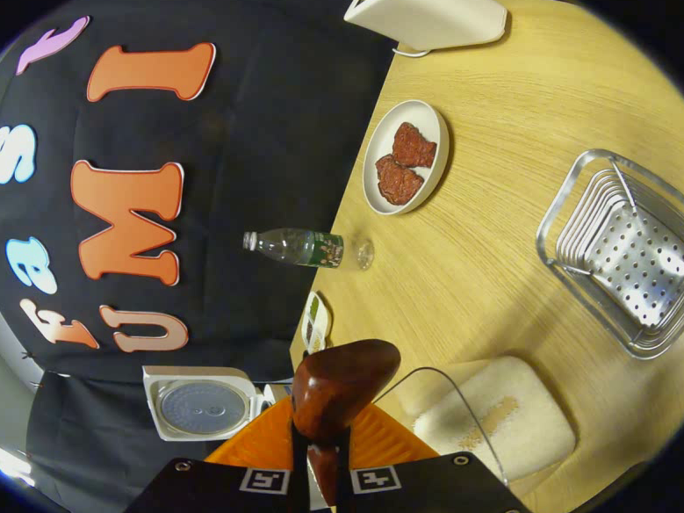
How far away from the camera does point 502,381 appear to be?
19.6 centimetres

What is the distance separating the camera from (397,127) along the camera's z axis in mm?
417

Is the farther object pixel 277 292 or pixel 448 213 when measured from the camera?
pixel 277 292

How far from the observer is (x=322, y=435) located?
88 mm

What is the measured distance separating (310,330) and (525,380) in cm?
59.2

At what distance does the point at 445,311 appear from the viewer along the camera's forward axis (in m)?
0.314

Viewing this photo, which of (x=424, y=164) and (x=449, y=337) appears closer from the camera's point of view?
(x=449, y=337)

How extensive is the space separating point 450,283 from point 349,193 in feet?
1.279

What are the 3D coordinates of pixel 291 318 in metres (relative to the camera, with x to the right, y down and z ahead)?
(-0.161, 0.225, 0.867)

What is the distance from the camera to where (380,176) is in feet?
1.488

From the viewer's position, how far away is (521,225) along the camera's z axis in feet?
0.736

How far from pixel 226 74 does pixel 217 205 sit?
1.114 ft

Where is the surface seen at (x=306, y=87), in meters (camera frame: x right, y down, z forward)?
(-0.063, -0.401, 0.483)

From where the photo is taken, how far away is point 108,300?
24.38 inches

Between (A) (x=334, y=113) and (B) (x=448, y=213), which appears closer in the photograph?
(B) (x=448, y=213)

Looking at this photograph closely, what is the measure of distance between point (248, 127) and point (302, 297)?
554mm

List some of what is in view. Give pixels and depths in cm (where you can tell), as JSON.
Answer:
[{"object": "tabletop", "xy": [525, 103]}, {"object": "clear rice container", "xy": [499, 415]}, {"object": "wooden spoon", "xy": [334, 388], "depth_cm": 8.1}, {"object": "wire chopstick holder", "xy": [630, 252]}]

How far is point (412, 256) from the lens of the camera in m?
0.391
